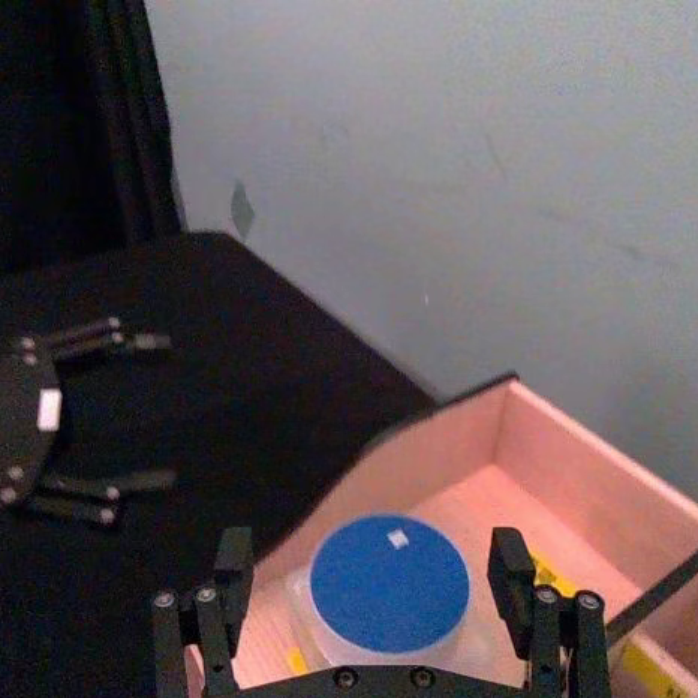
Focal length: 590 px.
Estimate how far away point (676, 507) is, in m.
0.221
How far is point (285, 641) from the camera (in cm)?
23.3
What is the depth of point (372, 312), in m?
0.545
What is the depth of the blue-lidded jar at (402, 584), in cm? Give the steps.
Physical size ~ 5.2 cm
Endpoints: (310, 584), (469, 584)
Size in the image = 469 - 310 = 159 px
Depth = focal length * physical size / size in the image = 590 * 5.2 / 159 = 19.3 cm
